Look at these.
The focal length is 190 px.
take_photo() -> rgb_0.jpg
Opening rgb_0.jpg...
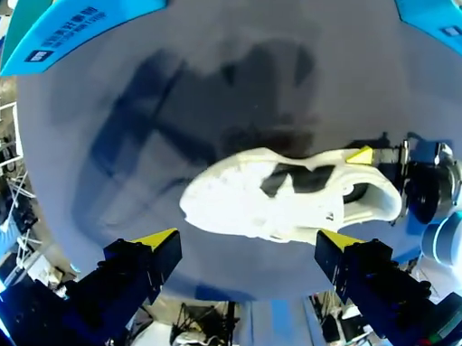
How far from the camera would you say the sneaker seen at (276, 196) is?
About 8.2 inches from the camera.
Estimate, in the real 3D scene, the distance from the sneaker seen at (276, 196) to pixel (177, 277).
I get 13.7 inches.
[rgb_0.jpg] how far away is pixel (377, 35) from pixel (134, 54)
My estimate is 15.3 inches.
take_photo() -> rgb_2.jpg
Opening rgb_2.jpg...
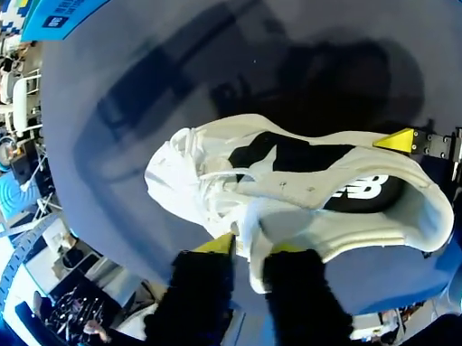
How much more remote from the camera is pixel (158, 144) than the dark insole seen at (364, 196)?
3.7 inches.
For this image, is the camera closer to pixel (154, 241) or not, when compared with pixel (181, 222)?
no
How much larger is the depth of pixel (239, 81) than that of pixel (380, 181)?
I'd say 1.7 inches.
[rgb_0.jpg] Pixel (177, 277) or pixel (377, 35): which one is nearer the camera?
The closer one is pixel (377, 35).
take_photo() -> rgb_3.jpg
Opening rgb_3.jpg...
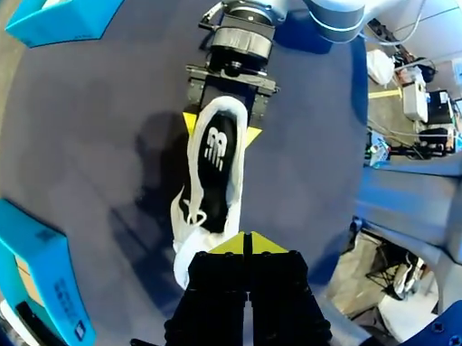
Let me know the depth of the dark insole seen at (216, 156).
It's 11.1 inches away.
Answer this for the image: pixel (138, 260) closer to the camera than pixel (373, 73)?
yes
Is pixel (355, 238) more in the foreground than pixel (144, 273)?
no
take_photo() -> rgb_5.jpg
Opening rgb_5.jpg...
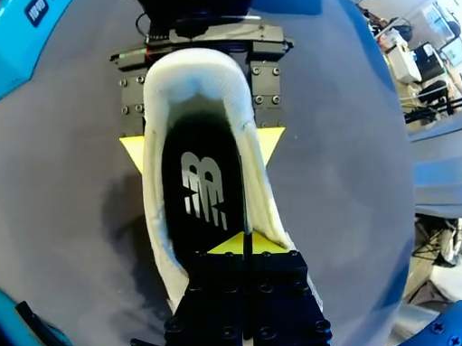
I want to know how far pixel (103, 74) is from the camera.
6.5 inches.
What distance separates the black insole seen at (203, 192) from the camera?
Around 5.1 inches.
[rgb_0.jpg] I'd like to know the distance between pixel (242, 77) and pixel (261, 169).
Around 4.9 inches.
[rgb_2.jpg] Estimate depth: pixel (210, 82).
Pixel (210, 82) sits about 7.5 inches away.
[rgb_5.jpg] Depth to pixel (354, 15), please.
Roughly 9.4 inches from the viewpoint.
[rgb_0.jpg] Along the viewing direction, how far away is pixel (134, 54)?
Looks like 8.8 inches.
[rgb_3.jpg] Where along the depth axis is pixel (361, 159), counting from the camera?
Close to 15.1 inches.
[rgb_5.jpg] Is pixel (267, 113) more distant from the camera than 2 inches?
yes
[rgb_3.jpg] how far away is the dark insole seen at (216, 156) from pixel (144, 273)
The distance is about 10.8 inches.
